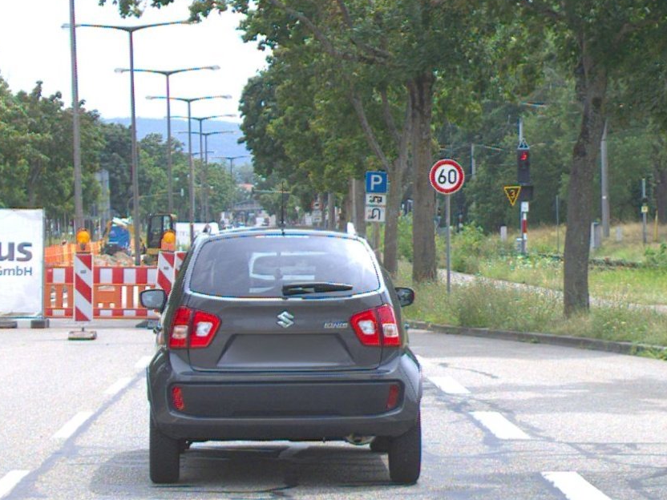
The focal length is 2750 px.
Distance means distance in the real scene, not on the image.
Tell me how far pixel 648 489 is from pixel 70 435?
5655mm

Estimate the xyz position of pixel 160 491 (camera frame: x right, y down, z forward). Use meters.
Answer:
(-1.02, 1.42, 16.29)

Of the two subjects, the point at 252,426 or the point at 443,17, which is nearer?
the point at 252,426

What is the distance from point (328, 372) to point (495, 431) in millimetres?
5862

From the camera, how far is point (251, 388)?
51.0 ft

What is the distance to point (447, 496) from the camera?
16001 millimetres

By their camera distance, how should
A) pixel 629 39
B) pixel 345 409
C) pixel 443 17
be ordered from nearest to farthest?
pixel 345 409 → pixel 629 39 → pixel 443 17

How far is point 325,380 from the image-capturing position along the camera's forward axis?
15604mm

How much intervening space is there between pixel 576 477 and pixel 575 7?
89.1 feet

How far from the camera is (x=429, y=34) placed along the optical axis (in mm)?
52086

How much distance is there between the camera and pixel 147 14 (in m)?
52.1

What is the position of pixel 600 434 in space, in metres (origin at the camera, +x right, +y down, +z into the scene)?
(2.04, 1.40, 21.01)

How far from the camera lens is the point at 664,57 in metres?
39.9

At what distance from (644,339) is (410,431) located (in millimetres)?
21546

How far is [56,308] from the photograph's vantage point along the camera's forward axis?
46.7 m

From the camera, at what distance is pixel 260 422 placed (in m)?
15.5

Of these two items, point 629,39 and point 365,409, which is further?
point 629,39

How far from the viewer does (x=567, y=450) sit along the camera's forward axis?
19348 mm

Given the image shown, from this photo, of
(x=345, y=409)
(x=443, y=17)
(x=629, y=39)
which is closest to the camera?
(x=345, y=409)

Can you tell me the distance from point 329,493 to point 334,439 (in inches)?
31.9

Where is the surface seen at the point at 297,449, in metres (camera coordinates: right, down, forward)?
(-0.22, 1.18, 16.28)

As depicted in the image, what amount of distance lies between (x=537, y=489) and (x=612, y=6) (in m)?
25.0
